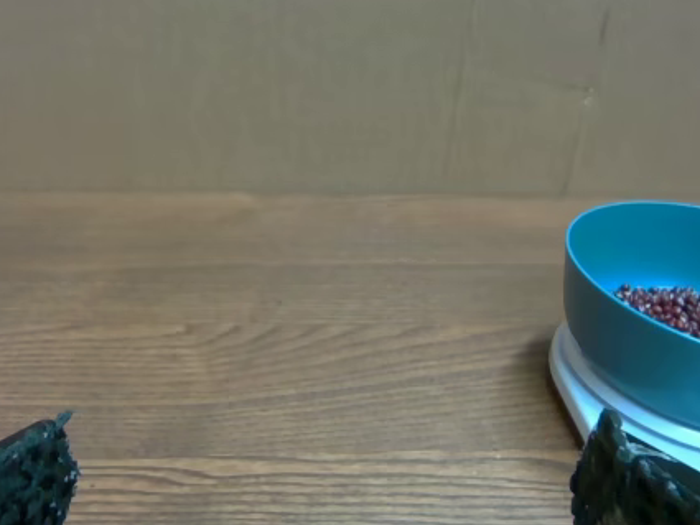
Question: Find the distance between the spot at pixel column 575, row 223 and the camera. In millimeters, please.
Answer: ~325 mm

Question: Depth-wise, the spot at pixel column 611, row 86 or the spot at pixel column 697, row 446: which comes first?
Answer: The spot at pixel column 697, row 446

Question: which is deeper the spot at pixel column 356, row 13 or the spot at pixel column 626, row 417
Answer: The spot at pixel column 356, row 13

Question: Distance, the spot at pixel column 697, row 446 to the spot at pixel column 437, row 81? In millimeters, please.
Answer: ~411 mm

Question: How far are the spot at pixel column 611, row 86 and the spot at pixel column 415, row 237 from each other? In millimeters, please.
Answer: ~279 mm

